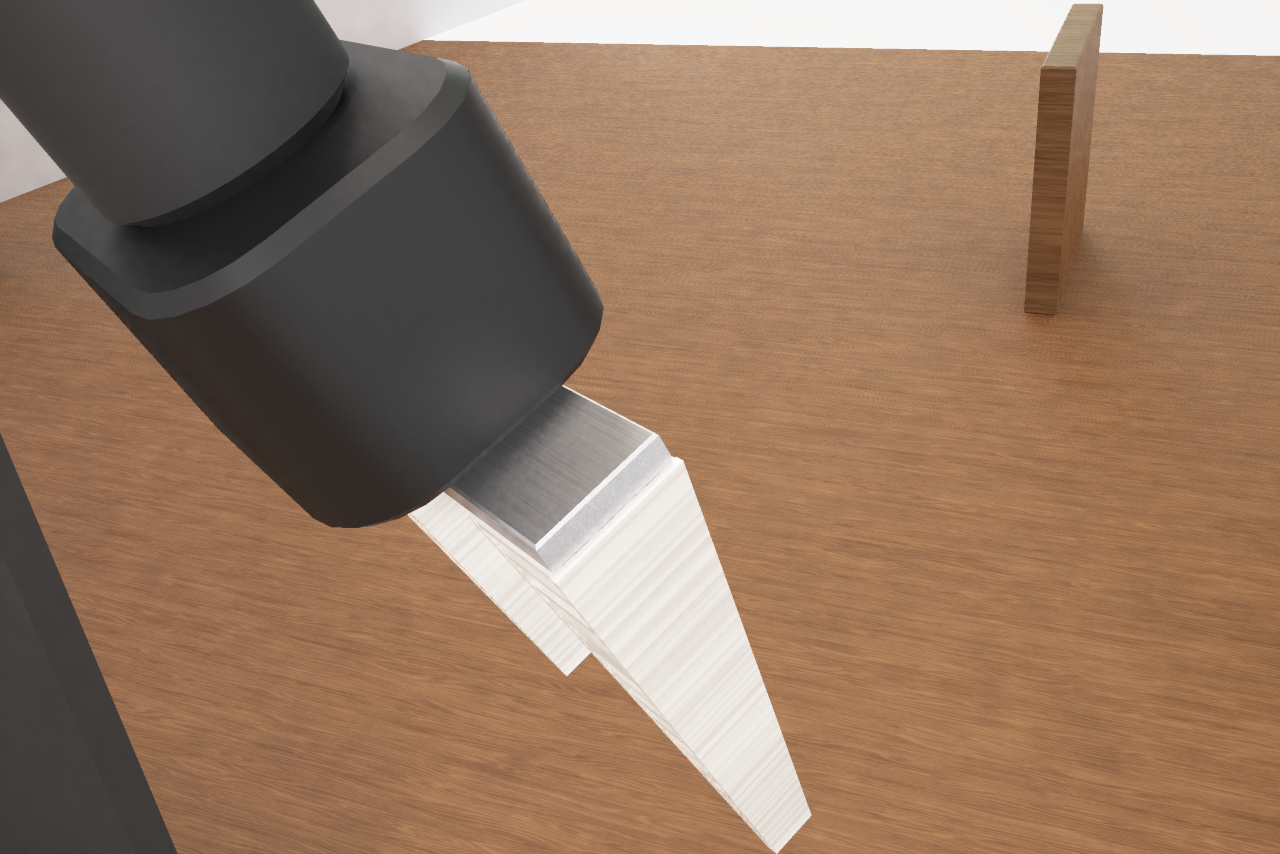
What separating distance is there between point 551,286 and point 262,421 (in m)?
0.046

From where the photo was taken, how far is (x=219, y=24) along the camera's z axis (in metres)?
0.167

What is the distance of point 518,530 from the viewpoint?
0.578ft

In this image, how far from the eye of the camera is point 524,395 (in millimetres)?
190

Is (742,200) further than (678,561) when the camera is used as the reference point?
Yes

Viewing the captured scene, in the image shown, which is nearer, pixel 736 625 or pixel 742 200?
pixel 736 625

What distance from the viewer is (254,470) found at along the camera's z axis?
7.811ft

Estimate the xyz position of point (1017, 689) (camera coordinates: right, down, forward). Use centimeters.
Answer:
(50.7, 35.2, 171.8)

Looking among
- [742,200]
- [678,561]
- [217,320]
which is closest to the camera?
[217,320]

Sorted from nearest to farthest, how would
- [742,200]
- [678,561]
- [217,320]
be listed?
1. [217,320]
2. [678,561]
3. [742,200]

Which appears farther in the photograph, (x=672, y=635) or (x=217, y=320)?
(x=672, y=635)

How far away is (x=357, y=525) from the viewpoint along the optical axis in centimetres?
18.9

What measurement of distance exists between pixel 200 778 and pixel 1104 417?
158.7 centimetres

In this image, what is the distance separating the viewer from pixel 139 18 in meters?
0.162

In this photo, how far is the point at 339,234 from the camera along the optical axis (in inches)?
6.53

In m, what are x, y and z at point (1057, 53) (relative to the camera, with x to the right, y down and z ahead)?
(0.785, -0.702, 2.407)

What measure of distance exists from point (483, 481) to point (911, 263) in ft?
9.107

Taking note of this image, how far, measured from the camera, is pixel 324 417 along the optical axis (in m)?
0.175

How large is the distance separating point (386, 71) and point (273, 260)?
0.042 meters

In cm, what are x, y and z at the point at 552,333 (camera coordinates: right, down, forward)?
(-1.3, -1.4, 19.0)

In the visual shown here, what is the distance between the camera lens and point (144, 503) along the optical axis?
232.0cm

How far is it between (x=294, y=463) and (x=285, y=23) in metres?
0.061

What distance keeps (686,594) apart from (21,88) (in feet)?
0.381
